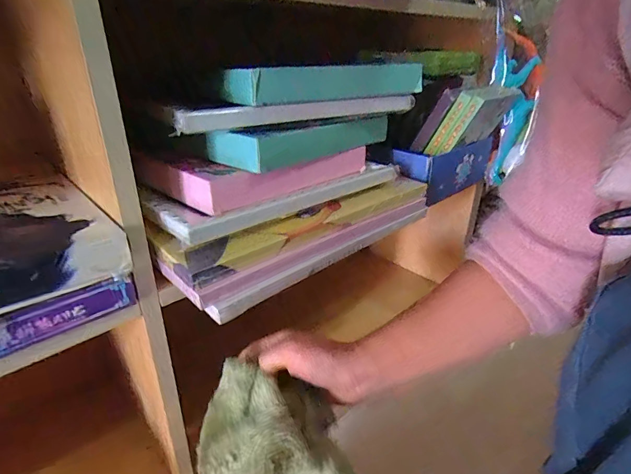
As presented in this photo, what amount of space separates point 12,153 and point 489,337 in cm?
50.2

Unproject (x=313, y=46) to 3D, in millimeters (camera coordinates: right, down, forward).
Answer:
(-3, -205, 418)

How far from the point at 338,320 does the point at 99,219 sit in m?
0.496

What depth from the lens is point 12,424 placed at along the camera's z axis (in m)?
0.437

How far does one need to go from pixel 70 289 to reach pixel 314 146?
0.224 metres

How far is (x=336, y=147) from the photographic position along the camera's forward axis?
387 millimetres

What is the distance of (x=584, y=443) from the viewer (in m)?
0.242

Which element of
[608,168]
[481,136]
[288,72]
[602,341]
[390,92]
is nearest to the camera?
[608,168]

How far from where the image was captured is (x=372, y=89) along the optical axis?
0.378 meters

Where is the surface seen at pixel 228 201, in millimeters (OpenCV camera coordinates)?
(-70, -28, 310)

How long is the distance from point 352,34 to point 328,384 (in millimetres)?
371

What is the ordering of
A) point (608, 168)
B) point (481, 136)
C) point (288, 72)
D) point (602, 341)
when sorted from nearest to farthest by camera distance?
point (608, 168)
point (602, 341)
point (288, 72)
point (481, 136)

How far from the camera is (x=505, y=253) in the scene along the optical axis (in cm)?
33.4

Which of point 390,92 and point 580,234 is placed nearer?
point 580,234

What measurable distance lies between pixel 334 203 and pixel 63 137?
11.30 inches

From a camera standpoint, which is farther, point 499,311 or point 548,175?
point 499,311

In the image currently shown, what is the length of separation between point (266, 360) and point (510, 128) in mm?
483

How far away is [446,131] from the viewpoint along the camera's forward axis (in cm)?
48.4

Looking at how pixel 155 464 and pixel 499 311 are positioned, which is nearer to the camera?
pixel 499 311

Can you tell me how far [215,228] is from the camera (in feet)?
0.962

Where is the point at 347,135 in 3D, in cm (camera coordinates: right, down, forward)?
(3.3, -10.3, 39.6)

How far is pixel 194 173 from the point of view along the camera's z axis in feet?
1.018

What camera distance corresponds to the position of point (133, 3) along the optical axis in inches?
9.93
